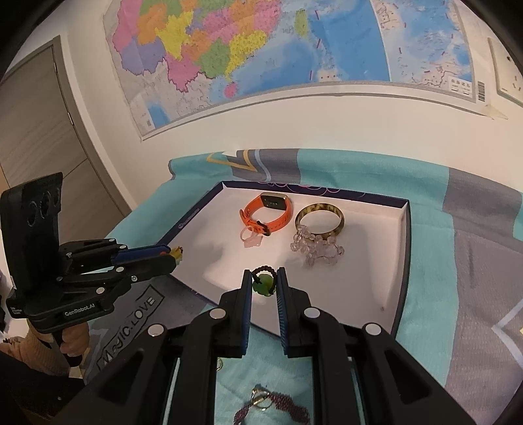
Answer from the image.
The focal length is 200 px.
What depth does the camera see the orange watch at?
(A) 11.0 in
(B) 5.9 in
A
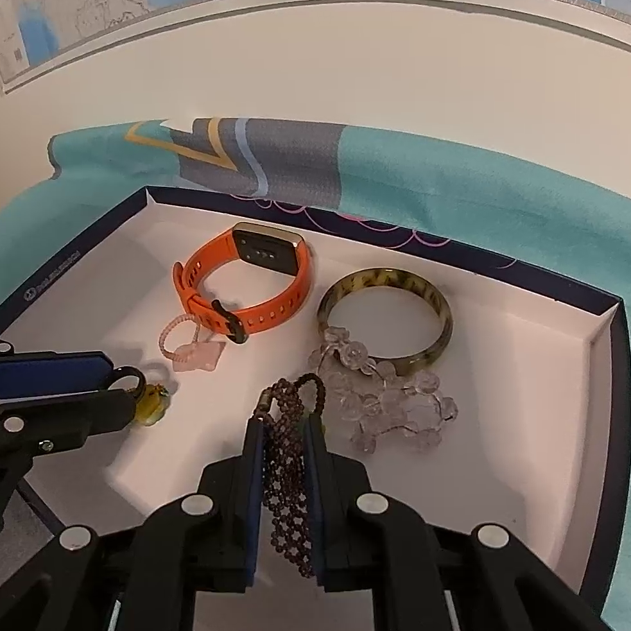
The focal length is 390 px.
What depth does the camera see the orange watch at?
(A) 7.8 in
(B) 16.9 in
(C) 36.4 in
A
